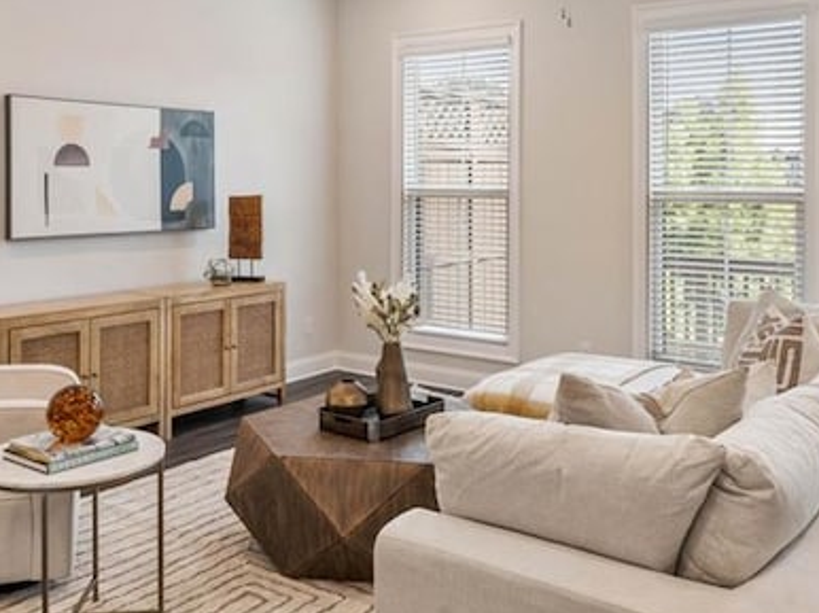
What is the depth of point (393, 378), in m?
3.375
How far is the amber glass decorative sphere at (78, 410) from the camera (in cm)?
263.8
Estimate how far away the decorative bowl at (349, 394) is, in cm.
337.7
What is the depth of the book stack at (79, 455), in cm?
261.5
